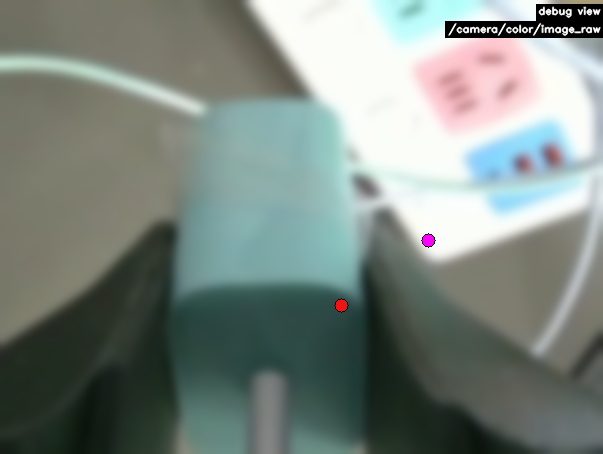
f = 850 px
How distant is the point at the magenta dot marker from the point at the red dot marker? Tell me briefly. About 205 mm, straight-line.
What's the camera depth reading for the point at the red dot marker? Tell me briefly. I'd say 118 mm.
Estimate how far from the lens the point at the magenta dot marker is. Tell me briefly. It's 318 mm away.
